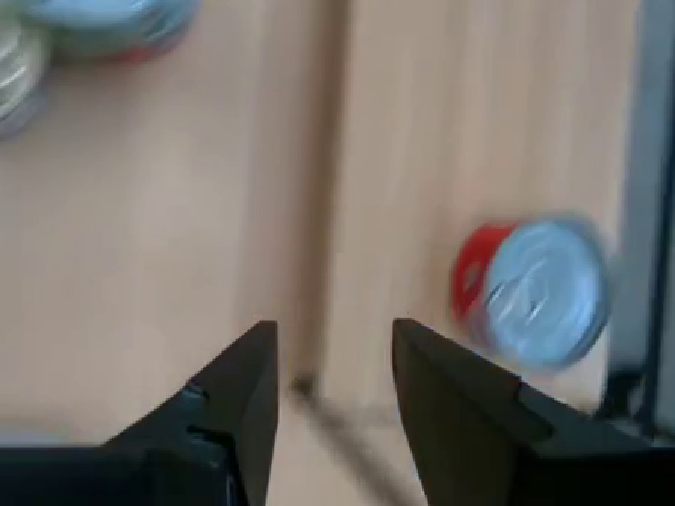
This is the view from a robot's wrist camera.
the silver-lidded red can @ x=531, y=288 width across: 0.09 m
